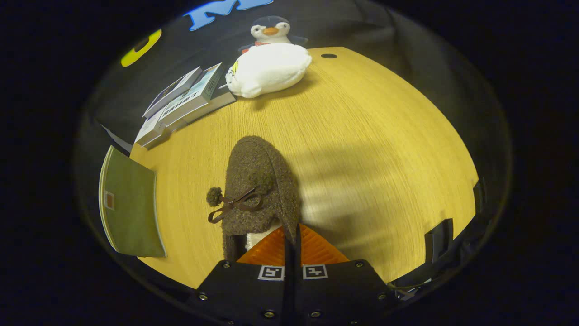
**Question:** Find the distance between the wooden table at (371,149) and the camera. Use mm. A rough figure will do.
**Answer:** 205

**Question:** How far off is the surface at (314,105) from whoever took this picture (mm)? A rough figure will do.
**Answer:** 254

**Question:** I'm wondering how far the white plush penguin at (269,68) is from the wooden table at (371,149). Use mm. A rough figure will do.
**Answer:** 239

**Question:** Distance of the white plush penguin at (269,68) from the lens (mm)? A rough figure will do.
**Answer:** 207

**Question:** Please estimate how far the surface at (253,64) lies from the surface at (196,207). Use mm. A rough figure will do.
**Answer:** 325

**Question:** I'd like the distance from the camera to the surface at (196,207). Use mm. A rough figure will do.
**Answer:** 223

